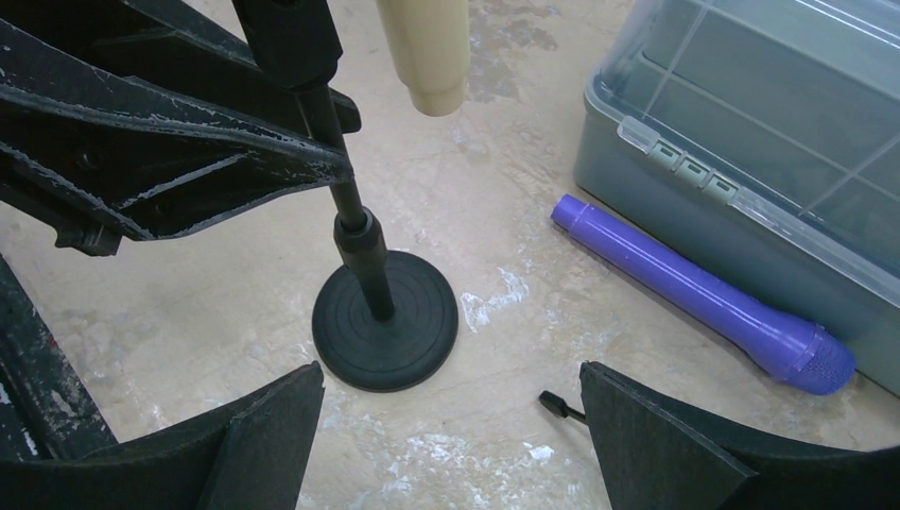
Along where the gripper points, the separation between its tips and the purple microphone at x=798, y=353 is 9.9 cm.
